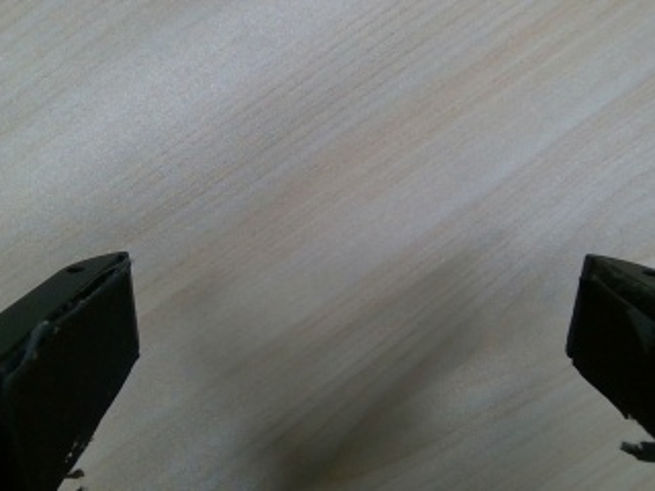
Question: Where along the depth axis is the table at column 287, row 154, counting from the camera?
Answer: Approximately 115 mm.

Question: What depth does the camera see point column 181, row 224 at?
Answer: Approximately 114 mm.

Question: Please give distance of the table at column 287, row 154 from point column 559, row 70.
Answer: Approximately 75 mm.

